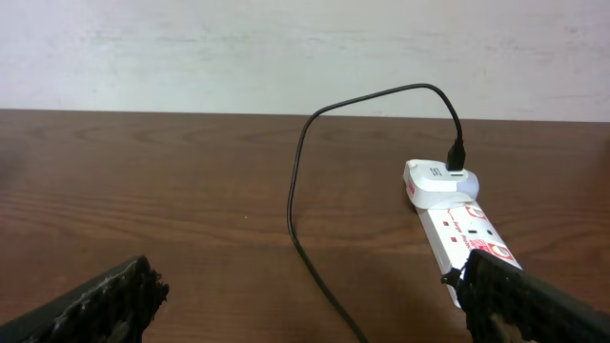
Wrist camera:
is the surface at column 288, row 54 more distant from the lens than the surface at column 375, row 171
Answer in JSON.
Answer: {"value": true}
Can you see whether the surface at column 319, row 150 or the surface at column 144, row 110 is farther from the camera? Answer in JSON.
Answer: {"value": "surface at column 144, row 110"}
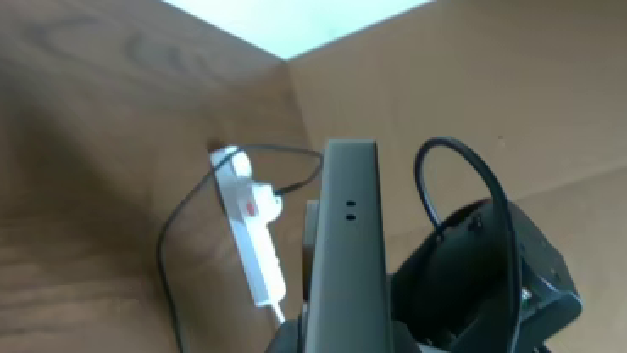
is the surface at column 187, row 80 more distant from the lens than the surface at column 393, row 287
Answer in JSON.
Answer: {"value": true}
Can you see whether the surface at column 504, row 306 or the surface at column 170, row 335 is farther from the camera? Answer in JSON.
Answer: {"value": "surface at column 170, row 335"}
